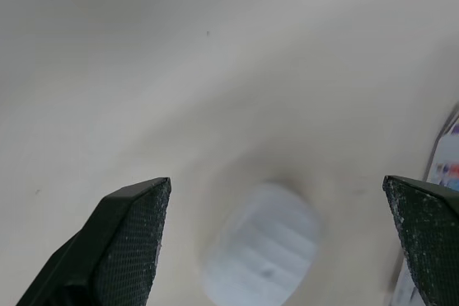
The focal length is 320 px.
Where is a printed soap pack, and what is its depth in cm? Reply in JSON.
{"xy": [451, 160], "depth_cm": 16.2}
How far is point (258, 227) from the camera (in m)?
0.146
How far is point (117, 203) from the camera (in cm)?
7.2
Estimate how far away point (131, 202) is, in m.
0.073
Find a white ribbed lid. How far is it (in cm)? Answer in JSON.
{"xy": [263, 250], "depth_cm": 14.5}
